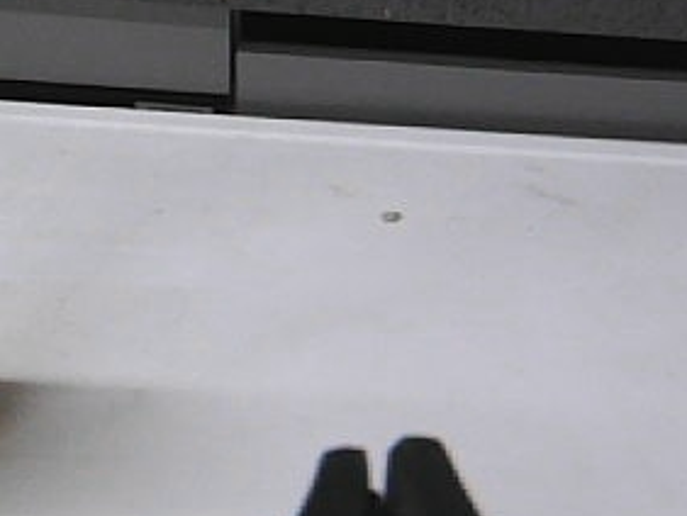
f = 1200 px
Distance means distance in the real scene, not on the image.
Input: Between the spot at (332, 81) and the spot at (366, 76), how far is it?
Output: From the spot at (366, 76) to the spot at (332, 81) it is 17 millimetres.
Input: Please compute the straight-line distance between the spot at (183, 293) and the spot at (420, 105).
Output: The 3D distance between the spot at (183, 293) and the spot at (420, 105) comes to 192 millimetres.
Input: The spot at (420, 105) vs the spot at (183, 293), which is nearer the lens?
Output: Comparing the spot at (420, 105) and the spot at (183, 293), the smaller distance from the camera belongs to the spot at (183, 293).
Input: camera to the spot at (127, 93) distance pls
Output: The distance between the lens and the spot at (127, 93) is 601 millimetres.
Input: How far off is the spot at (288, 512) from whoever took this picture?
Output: The spot at (288, 512) sits 358 millimetres from the camera.
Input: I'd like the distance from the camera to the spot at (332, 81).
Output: The range from the camera to the spot at (332, 81) is 591 millimetres.
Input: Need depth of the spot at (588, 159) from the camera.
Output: Looking through the camera, the spot at (588, 159) is about 567 millimetres away.
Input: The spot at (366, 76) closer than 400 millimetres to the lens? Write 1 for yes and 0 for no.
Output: 0
